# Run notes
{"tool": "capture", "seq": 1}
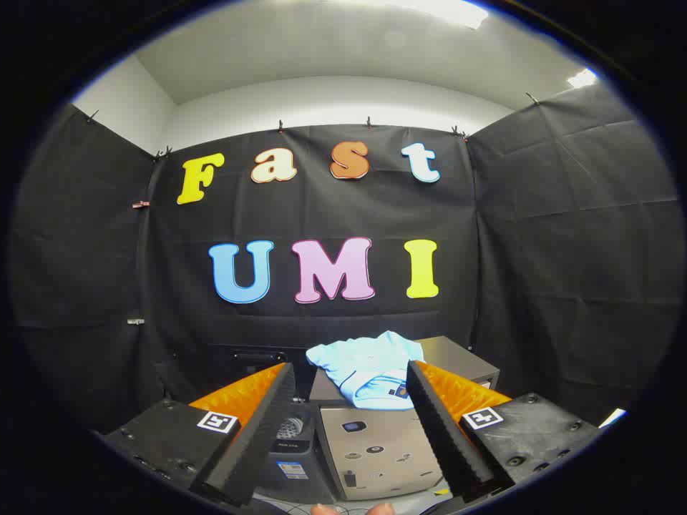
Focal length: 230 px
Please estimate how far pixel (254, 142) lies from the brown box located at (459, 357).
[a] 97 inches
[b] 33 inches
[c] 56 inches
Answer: [c] 56 inches
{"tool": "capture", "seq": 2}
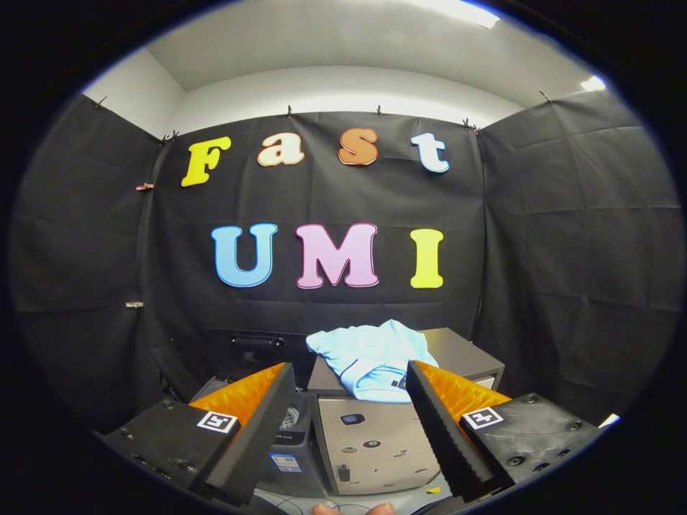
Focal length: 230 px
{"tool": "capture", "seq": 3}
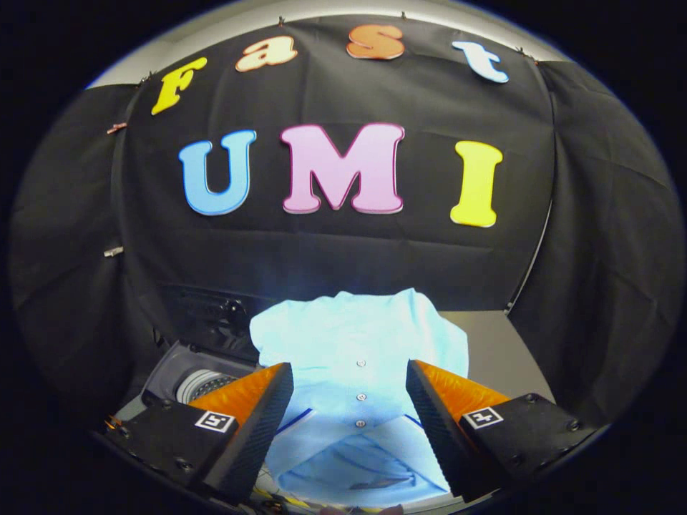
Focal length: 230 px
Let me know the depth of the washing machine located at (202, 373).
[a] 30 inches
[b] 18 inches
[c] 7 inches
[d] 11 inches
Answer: [b] 18 inches
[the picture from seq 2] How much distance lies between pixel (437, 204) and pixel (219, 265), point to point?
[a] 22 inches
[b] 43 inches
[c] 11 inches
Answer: [b] 43 inches
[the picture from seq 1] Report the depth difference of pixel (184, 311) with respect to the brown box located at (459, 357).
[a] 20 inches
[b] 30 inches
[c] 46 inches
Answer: [a] 20 inches
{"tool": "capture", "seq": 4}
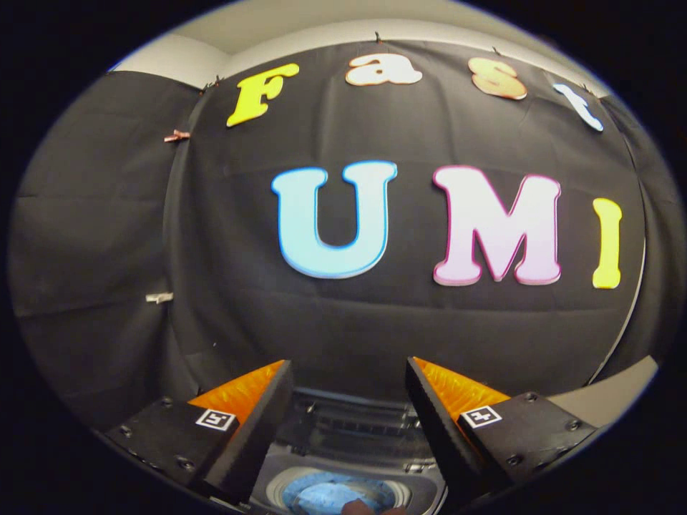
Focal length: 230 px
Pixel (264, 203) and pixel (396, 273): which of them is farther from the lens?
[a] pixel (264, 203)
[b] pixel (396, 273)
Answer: [a] pixel (264, 203)
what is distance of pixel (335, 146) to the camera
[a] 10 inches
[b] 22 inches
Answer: [b] 22 inches
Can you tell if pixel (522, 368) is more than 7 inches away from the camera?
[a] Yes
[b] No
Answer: [a] Yes
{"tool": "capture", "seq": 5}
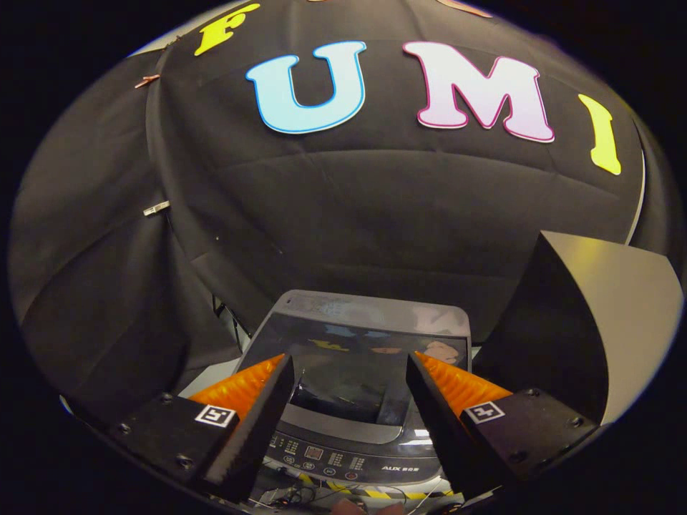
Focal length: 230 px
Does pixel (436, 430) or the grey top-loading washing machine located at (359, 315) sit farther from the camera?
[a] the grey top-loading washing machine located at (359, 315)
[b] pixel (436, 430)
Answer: [a] the grey top-loading washing machine located at (359, 315)
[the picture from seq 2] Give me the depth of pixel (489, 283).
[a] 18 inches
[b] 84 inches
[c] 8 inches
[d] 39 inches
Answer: [d] 39 inches
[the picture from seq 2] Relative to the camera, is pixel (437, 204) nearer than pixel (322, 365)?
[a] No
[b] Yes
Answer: [a] No
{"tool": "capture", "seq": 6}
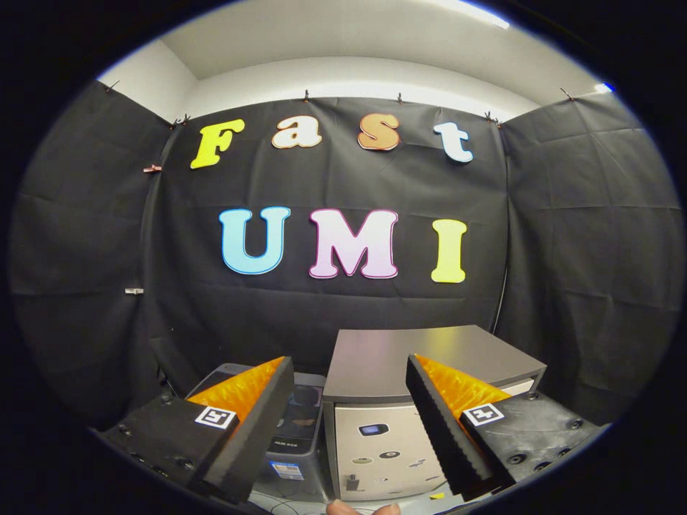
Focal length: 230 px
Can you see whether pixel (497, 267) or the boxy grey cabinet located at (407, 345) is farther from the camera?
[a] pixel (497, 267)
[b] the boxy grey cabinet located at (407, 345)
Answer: [a] pixel (497, 267)
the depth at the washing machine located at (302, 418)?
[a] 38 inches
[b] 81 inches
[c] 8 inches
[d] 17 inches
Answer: [d] 17 inches
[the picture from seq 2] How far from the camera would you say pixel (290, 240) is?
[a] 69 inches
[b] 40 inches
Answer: [b] 40 inches
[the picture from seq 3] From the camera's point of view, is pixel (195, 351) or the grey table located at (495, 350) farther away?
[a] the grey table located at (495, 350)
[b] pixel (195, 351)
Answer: [b] pixel (195, 351)
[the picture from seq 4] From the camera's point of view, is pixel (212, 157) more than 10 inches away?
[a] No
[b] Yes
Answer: [b] Yes
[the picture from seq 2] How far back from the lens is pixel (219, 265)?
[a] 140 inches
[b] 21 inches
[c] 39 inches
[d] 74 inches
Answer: [c] 39 inches
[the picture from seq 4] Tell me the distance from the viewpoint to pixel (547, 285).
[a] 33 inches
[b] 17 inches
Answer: [b] 17 inches
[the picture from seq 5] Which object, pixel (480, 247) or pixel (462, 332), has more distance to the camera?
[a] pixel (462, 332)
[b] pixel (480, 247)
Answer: [b] pixel (480, 247)
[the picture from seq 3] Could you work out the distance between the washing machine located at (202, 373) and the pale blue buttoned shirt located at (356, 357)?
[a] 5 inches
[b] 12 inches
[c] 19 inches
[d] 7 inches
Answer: [c] 19 inches
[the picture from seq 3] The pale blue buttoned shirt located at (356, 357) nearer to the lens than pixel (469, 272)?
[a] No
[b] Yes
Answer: [b] Yes
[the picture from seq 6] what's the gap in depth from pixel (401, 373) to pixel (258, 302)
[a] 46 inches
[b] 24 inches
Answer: [b] 24 inches
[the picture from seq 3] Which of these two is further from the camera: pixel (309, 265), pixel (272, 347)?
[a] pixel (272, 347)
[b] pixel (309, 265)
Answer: [b] pixel (309, 265)
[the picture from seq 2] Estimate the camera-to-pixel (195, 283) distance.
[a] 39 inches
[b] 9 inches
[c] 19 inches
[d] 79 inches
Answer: [a] 39 inches
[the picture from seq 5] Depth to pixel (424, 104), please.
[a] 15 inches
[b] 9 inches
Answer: [a] 15 inches
